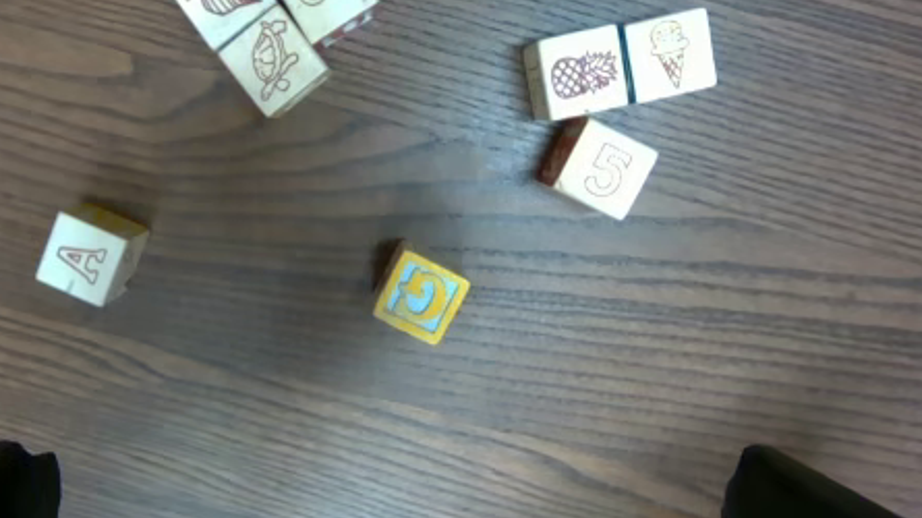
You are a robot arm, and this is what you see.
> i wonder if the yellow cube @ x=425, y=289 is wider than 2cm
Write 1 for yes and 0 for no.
1
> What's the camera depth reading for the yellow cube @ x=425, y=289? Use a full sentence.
The yellow cube @ x=425, y=289 appears at a camera distance of 26.5cm.
